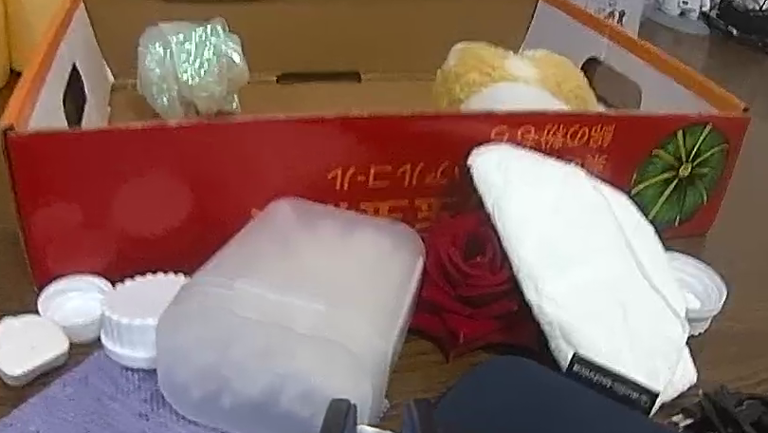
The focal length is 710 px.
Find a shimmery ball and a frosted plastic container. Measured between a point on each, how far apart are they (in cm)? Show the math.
Shimmery ball: pixel (192, 69), depth ≈ 36.7 cm
Frosted plastic container: pixel (292, 321), depth ≈ 19.3 cm
Offset in the image plane ≈ 13.9 cm
Depth offset = 36.7 - 19.3 = 17.4 cm
Distance = √(offset in the image plane² + depth offset²) = √(13.9² + 17.4²) = 22.3 cm
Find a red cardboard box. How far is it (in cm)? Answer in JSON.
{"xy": [235, 188], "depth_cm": 25.3}
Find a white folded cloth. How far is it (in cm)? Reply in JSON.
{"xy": [586, 264], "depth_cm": 24.7}
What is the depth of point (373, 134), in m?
0.26
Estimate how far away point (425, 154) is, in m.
0.27
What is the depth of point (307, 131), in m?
0.25
